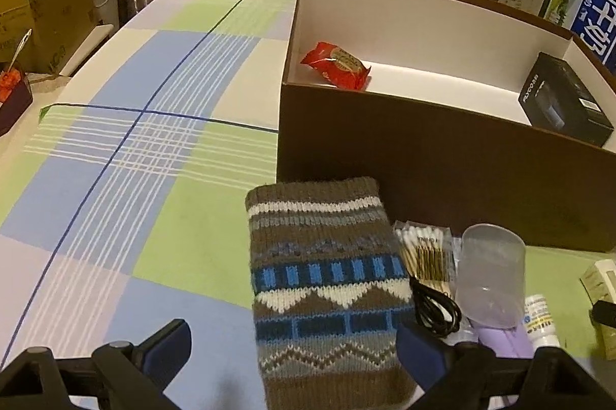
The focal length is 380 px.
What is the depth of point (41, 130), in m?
0.329
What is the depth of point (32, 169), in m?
0.297
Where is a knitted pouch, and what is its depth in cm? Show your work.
Pixel: (328, 292)
Edge pixels: (251, 307), (411, 292)
Apparent size = √((411 - 251)² + (307 - 292)²) = 161 px
True size ≈ 9.0 cm
Depth = focal length · true size / apparent size = 380 · 9.0 / 161 = 21.2 cm
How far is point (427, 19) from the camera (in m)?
0.354
